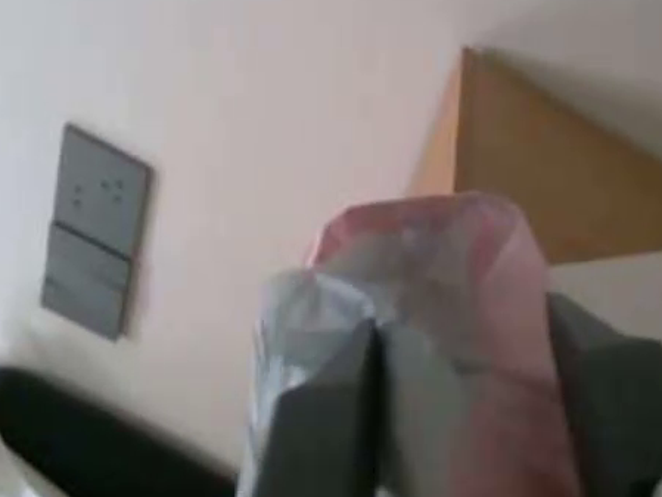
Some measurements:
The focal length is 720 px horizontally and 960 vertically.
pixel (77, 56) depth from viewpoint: 69.6cm
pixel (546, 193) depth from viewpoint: 47.4cm
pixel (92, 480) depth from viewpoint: 81.9cm
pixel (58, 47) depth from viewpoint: 69.8cm
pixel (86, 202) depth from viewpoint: 75.6cm
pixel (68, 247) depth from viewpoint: 77.9cm
